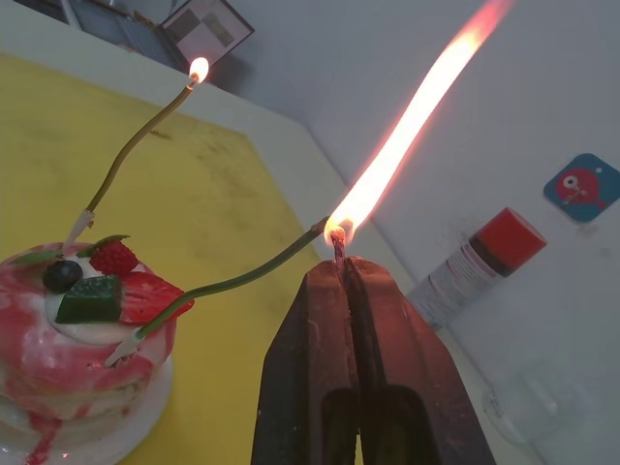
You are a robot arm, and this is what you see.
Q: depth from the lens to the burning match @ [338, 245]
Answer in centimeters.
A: 10.6
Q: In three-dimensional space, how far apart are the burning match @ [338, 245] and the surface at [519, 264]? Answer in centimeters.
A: 42.1
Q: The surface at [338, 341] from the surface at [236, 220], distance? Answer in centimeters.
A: 36.7
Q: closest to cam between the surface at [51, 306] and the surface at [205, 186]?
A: surface at [51, 306]
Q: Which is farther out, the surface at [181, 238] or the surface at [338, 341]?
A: surface at [181, 238]
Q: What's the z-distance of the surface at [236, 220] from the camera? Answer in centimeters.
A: 42.2
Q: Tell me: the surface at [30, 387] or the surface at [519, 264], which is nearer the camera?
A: surface at [30, 387]
